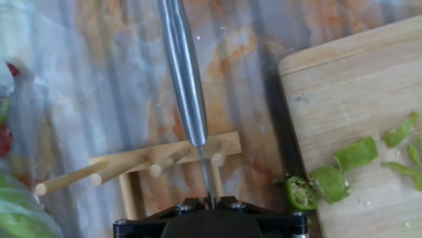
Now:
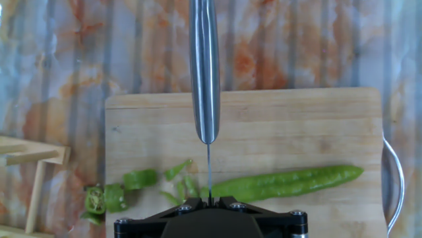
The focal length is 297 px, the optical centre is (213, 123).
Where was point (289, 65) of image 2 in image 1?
out of view
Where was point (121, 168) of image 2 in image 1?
[322, 147]
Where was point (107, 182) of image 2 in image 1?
[307, 168]
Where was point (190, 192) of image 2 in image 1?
out of view
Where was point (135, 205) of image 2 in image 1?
[355, 188]
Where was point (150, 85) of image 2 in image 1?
[322, 33]
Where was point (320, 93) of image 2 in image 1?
out of view
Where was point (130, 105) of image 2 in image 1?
[312, 62]
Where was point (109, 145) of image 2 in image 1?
[297, 121]
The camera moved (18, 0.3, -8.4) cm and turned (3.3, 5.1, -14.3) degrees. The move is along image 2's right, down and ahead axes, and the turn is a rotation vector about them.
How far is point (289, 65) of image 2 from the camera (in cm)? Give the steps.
Match in image 1: out of view, so can't triangulate
Depth ≈ 38.5 cm
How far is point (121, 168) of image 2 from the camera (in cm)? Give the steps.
Match in image 1: (322, 147)
Lens distortion: small
Corrected for the turn = (322, 147) rotated by (-3.3, -5.1, 14.3) degrees = (283, 186)
Disparity in x = 283 − 121 = 162 px
Pixels from centre = 283 − 213 = 70 px
Depth = (focal length × move right − pixels from centre × move ahead) / disparity = (297 × 18 − 70 × (-8.4)) / 162 = (5346 − (-588)) / 162 = 5934 / 162 = 36.6 cm
